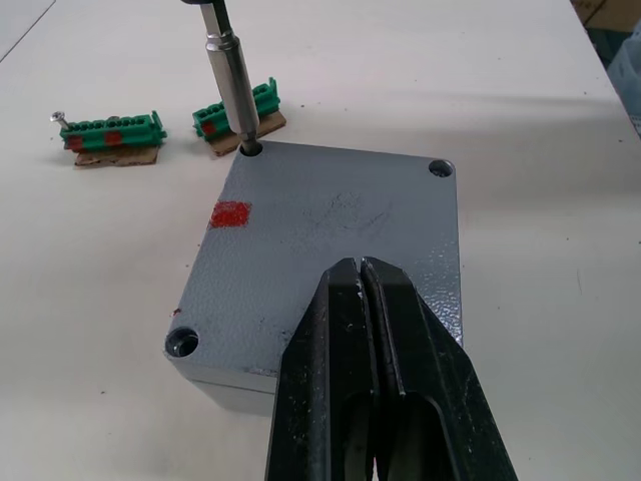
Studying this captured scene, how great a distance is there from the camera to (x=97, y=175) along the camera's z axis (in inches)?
7.97

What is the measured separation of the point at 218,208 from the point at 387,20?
235 mm

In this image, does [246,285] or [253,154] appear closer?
[246,285]

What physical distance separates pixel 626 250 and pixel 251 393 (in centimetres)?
17.9

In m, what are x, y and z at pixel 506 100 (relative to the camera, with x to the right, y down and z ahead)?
(0.113, -0.084, 0.239)

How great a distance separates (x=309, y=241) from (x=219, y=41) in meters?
0.06

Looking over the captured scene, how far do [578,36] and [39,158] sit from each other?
356 mm

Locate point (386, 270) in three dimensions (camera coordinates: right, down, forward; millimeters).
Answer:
(16, 8, 97)

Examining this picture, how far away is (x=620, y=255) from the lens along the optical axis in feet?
0.58

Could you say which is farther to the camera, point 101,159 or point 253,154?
point 101,159

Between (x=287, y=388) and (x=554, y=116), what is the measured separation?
0.794 ft

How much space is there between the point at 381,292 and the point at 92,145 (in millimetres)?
184

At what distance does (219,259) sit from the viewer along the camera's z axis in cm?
11.0

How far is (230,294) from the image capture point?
10.4 cm

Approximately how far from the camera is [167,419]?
0.452 feet

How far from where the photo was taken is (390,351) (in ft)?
0.21

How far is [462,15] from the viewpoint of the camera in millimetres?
290

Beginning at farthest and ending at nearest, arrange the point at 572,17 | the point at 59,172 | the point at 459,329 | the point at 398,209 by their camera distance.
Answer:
the point at 572,17 → the point at 59,172 → the point at 398,209 → the point at 459,329

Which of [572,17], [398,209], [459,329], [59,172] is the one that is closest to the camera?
[459,329]

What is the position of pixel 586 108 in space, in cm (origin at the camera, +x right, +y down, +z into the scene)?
(16.0, -7.9, 23.6)

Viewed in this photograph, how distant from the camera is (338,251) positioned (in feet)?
0.35

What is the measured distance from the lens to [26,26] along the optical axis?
282 millimetres

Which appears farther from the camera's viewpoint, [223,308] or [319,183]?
[319,183]
